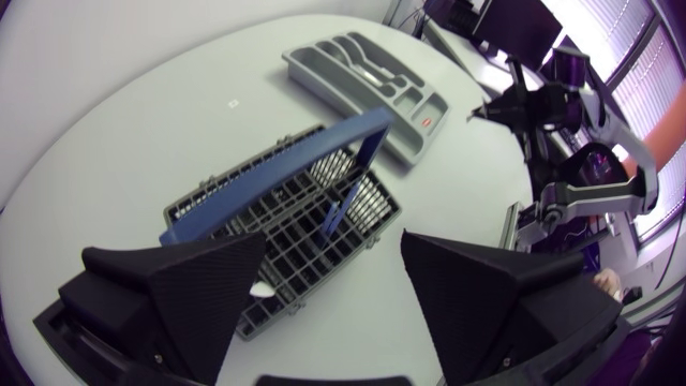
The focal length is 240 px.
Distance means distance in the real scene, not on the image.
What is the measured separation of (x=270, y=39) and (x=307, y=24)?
0.173m

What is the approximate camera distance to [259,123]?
0.430 meters

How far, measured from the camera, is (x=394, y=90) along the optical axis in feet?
1.689

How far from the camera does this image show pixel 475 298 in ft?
0.181

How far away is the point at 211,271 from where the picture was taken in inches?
2.57

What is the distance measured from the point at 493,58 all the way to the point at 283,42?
4.170 ft

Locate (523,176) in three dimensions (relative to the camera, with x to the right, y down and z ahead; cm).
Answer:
(60.0, 0.5, 59.4)

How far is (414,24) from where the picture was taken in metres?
1.270

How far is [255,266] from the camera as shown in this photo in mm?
100

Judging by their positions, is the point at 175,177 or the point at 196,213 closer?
the point at 196,213

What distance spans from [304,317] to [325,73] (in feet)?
1.618

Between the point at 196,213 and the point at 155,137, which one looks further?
the point at 155,137

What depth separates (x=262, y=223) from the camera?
219 mm

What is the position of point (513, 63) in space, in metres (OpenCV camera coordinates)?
(0.274, -0.168, 0.264)

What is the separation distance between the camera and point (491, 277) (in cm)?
4.9

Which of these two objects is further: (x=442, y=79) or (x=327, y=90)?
(x=442, y=79)

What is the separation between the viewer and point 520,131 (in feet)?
0.890

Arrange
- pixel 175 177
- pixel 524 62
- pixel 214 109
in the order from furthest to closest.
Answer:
pixel 524 62
pixel 214 109
pixel 175 177

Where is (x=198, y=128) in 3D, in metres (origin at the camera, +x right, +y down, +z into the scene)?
(-0.246, -0.086, 0.392)

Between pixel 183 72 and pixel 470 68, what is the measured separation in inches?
42.49

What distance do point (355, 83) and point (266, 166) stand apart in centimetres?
41.6

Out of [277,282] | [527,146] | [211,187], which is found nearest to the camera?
[277,282]

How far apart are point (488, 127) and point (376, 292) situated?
63.8cm
